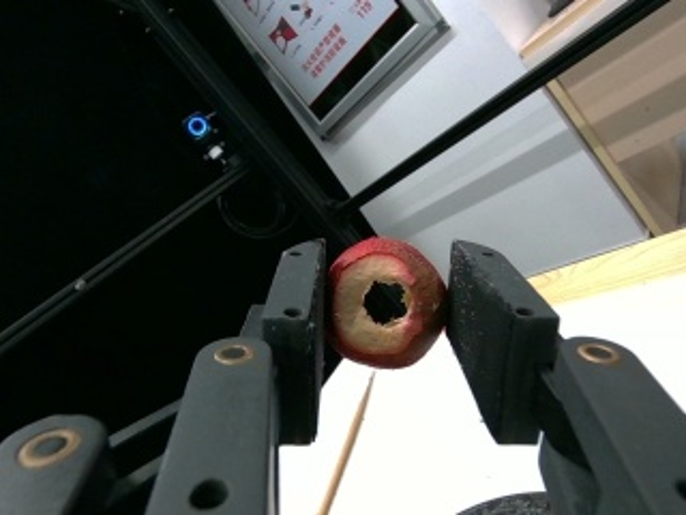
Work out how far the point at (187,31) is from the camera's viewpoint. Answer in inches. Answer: I'd estimate 59.5 inches.
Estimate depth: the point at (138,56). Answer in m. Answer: The point at (138,56) sits about 1.527 metres away.
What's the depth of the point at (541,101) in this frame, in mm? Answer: About 1353 millimetres from the camera.
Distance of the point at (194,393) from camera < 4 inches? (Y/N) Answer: Y
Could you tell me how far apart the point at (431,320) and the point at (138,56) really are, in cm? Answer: 171.7 centimetres or so.
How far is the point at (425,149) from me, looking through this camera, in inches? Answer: Looks like 50.3 inches.
